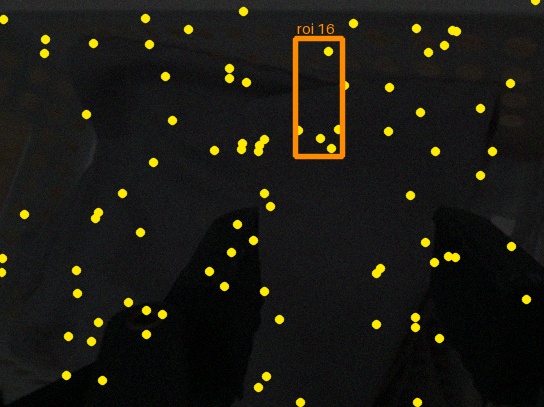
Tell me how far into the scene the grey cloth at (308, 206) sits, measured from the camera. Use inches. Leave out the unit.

7.4

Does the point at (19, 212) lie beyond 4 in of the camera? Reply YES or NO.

YES.

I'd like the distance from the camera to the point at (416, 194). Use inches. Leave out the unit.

6.5

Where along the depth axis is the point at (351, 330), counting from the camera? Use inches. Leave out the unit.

6.5

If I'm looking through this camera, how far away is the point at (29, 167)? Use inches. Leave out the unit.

9.8

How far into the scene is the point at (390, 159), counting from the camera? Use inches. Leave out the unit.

6.7

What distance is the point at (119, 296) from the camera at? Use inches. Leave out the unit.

8.2

